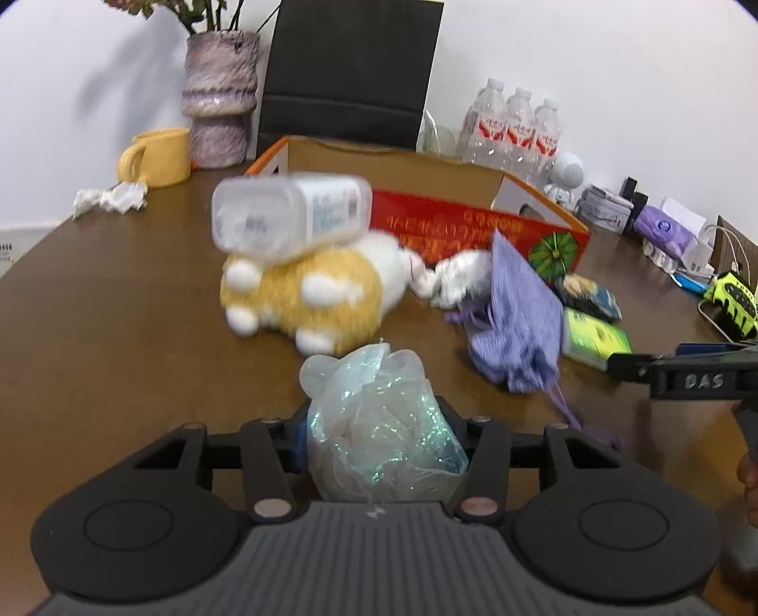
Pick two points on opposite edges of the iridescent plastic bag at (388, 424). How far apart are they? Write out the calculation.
Physical span ~ 4.4 cm
Endpoints: (308, 433), (444, 419)
Span in the image = sqrt((444 - 308)**2 + (433 - 419)**2) = 137 px
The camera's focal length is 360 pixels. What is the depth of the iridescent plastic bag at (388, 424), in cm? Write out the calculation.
Distance = focal length * physical span / span in the image = 360 * 4.4 / 137 = 11.6 cm
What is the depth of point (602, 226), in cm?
66.7
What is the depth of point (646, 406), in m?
0.22
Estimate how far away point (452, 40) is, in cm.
50.3
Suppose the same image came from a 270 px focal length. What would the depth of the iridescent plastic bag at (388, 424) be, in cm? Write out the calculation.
Distance = focal length * physical span / span in the image = 270 * 4.4 / 137 = 8.7 cm
